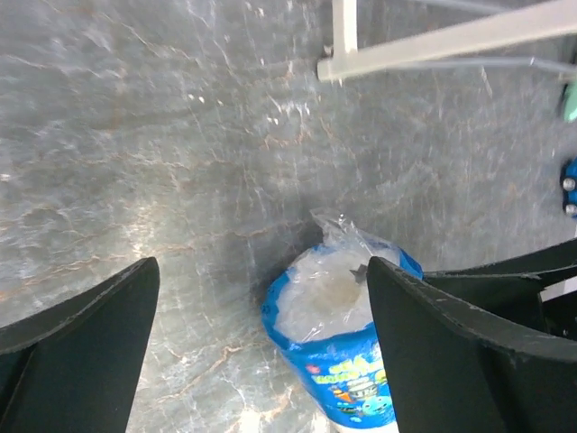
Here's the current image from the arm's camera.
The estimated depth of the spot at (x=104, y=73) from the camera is 8.5 in.
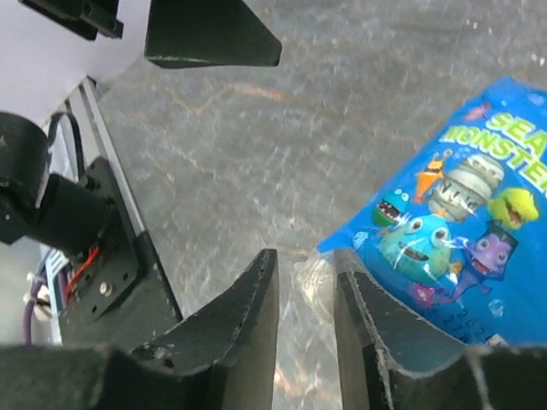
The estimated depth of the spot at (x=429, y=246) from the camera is 5.5 in.
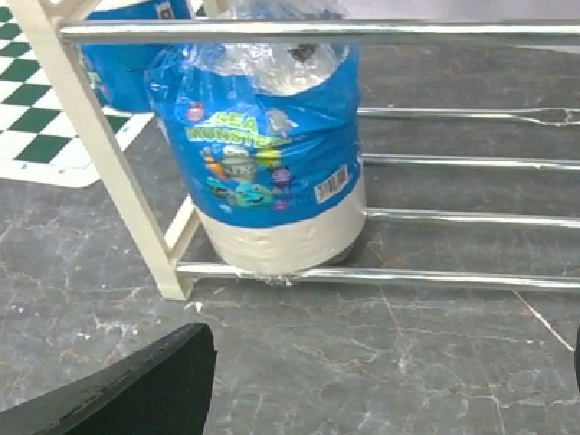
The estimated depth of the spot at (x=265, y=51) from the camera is 12.3 in.
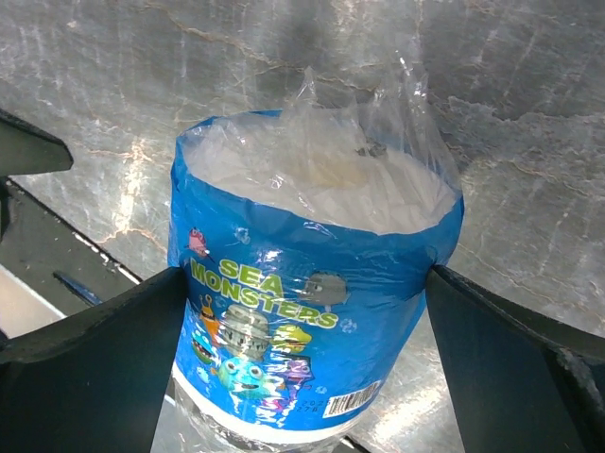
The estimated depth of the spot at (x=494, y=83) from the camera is 6.7 in.
